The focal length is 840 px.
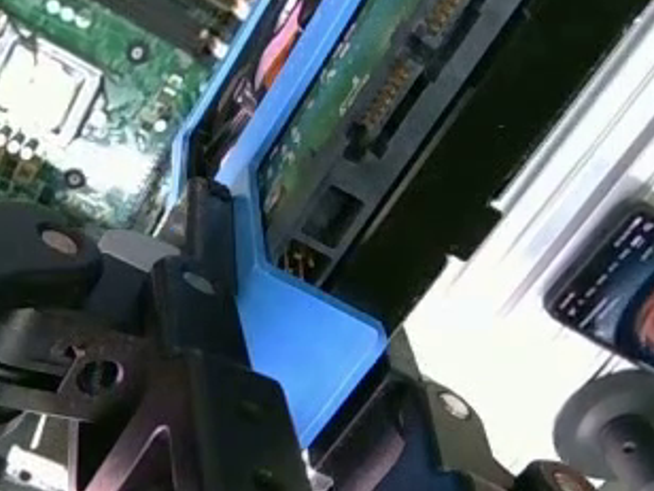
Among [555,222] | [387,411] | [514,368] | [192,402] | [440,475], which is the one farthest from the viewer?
[514,368]

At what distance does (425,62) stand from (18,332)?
69 millimetres

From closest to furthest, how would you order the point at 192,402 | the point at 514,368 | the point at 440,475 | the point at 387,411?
the point at 192,402, the point at 440,475, the point at 387,411, the point at 514,368

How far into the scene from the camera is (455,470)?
10.7 centimetres

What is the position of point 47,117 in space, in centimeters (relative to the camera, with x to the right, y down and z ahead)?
(-14.0, -6.4, 41.3)

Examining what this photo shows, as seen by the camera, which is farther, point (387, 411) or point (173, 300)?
point (387, 411)

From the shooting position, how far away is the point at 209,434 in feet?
0.270

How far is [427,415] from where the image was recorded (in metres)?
0.122

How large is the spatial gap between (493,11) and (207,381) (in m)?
0.067

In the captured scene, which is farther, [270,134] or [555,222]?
[555,222]

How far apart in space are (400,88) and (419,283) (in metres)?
0.031

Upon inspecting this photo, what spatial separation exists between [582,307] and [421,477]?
15.93 inches

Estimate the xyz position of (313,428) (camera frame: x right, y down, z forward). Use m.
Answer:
(-0.002, 0.029, 0.131)

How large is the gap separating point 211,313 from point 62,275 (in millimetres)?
20

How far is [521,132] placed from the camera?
0.419 ft

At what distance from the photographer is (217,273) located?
126 millimetres

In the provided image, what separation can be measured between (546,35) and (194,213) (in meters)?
0.062

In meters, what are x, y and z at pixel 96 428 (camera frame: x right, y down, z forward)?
(-0.031, 0.024, 0.108)

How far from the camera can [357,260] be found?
0.444ft

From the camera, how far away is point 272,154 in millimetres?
157

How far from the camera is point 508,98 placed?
126 millimetres

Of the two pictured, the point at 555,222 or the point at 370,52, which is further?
the point at 555,222

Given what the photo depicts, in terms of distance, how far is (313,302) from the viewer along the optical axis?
127 millimetres
